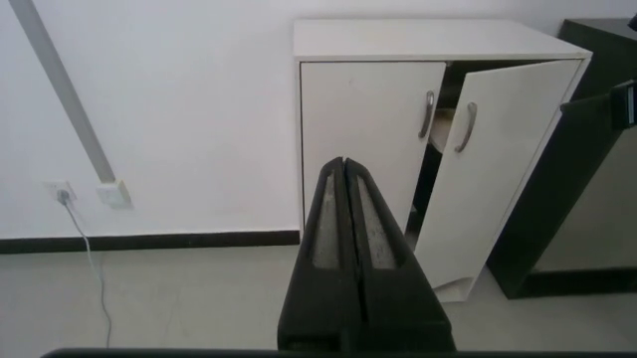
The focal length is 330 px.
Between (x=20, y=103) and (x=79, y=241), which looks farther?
(x=79, y=241)

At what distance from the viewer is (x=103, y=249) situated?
1290 millimetres

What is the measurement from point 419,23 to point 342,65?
0.341 metres

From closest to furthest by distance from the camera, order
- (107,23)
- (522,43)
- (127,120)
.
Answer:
(522,43), (107,23), (127,120)

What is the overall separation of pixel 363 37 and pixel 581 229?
0.849 m

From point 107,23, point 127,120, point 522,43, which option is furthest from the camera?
point 127,120

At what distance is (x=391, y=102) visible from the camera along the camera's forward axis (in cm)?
63.7

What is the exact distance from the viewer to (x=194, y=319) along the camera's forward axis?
1.100 metres

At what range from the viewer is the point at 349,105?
2.079ft

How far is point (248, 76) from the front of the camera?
3.001ft

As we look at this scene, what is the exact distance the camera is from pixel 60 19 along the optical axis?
0.805m

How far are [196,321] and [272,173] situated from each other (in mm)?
565

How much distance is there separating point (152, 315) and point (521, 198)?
1299 millimetres

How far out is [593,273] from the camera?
1.127m

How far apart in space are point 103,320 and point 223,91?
0.882 meters

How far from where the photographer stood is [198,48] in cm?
86.4

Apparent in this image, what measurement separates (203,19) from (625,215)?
1.289m

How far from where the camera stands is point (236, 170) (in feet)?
3.634

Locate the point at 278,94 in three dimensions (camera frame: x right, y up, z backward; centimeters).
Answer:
(-11.4, 25.8, -95.4)

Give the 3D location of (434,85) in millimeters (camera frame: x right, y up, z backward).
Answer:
(225, 187, -619)

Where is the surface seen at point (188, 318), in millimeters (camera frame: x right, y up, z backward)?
(-439, -466, -1102)

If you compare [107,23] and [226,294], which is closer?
[107,23]

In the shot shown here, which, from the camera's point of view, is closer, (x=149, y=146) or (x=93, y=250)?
(x=149, y=146)
